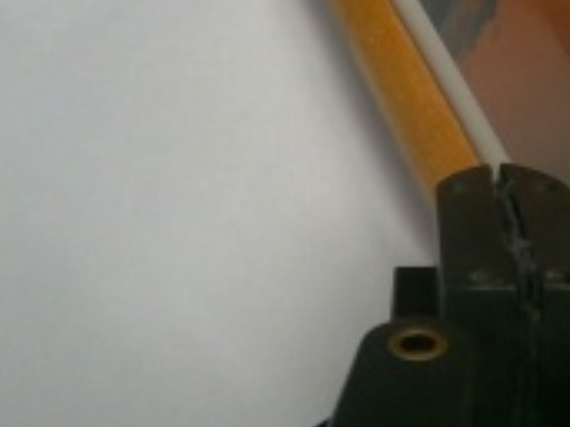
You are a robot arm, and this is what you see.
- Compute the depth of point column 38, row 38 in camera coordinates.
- About 166 millimeters
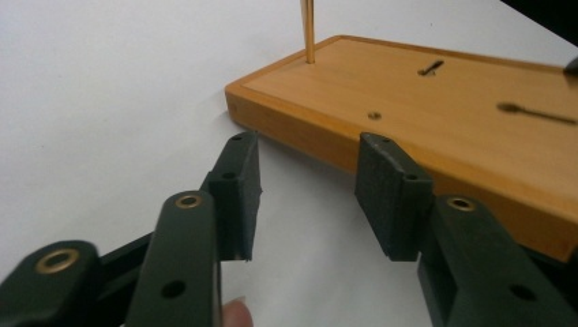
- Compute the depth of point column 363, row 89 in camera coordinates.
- About 184 millimeters
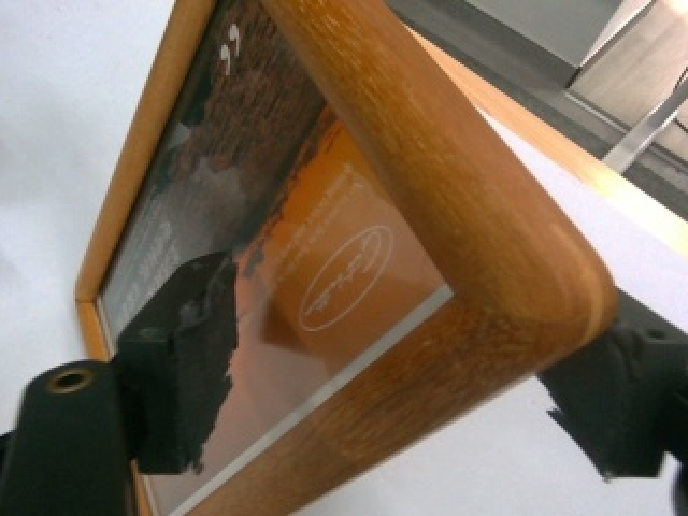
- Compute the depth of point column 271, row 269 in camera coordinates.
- About 97 millimeters
